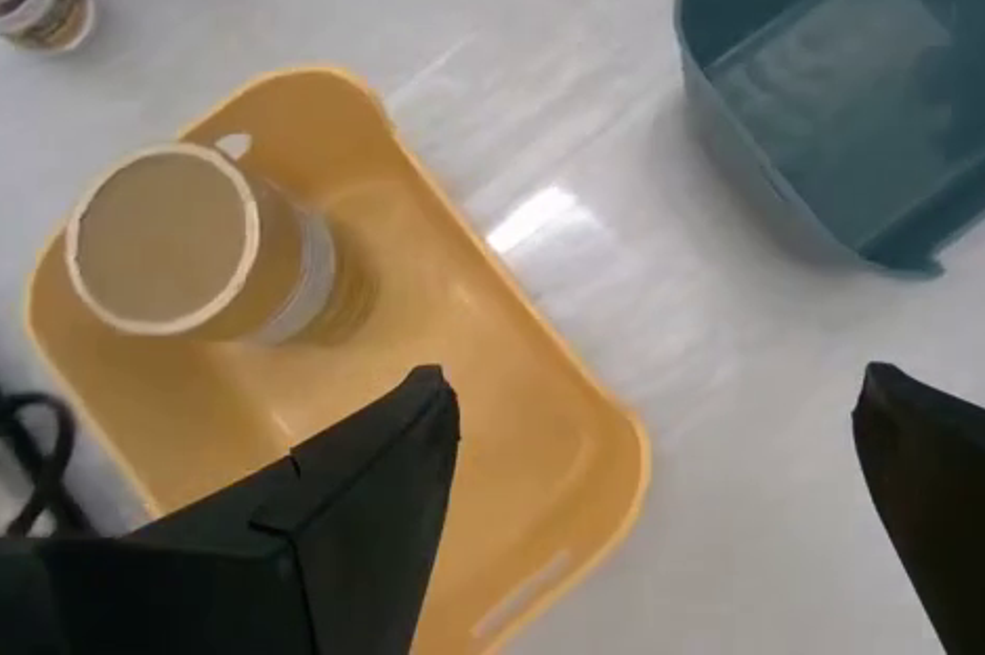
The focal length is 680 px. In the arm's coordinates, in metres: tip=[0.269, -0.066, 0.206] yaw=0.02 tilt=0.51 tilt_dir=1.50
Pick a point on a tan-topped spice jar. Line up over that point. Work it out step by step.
Tan-topped spice jar: pixel (166, 246)
Going straight down, the gripper lands at: (599, 398)
Offset right in the image: about -0.136 m
Offset up in the image: about 0.046 m
Image right, in the arm's axes = (cos(yaw), sin(yaw)) = (cos(0.02), sin(0.02)) = (1.000, 0.020)
Image up, in the arm's axes = (-sin(yaw), cos(yaw)) = (-0.020, 1.000)
Move = offset right * image right + offset up * image up = -0.136 * (1.000, 0.020) + 0.046 * (-0.020, 1.000) = (-0.137, 0.043) m
Goal = tip + move = (0.269, -0.066) + (-0.137, 0.043) = (0.132, -0.023) m
Length of the move = sqrt((-0.137)^2 + 0.043^2) = 0.144 m
Lined up before the move (within 0.02 m)? 0.144 >= 0.02, so no
